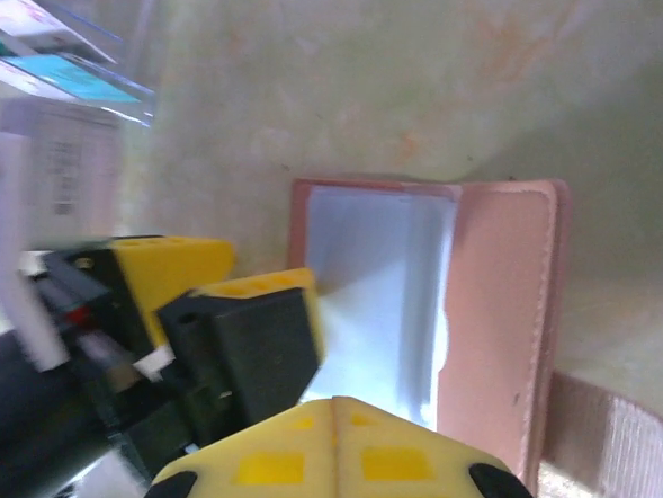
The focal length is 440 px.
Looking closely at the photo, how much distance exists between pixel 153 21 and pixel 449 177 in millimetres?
223

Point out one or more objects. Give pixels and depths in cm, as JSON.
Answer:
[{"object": "open card holder", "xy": [502, 314], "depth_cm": 14.2}]

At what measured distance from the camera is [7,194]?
112 millimetres

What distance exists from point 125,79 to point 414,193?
20.2 centimetres

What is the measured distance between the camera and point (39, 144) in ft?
0.379

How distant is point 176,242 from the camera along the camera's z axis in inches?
8.63

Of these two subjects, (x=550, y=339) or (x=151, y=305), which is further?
(x=151, y=305)

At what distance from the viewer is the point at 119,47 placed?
0.850 feet

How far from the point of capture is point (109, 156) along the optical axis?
0.425 ft

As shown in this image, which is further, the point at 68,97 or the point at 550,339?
the point at 68,97

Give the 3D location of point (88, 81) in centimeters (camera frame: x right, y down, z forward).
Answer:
(-15.5, -10.6, 27.3)

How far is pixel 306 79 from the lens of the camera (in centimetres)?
20.7

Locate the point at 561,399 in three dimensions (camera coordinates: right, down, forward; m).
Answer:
(0.067, 0.044, 0.127)

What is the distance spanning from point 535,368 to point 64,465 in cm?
14.5

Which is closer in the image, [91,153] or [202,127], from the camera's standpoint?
[91,153]

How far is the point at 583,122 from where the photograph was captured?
0.141m

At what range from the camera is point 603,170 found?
13.8 centimetres
